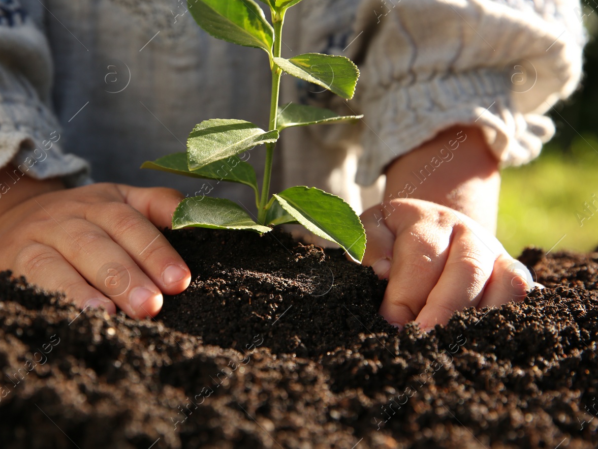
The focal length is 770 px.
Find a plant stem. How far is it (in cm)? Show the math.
Position in the image: (272, 115)
Opposite edges: (262, 223), (280, 13)
Size in the image = √((280 - 262)² + (223 - 13)²) = 211 px
Real size ≈ 8.9 cm
Depth = focal length · real size / size in the image = 770 · 8.9 / 211 = 32.5 cm
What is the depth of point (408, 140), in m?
0.443
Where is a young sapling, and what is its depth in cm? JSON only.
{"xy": [242, 136], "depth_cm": 31.4}
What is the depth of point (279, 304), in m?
0.311
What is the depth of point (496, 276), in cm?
33.4
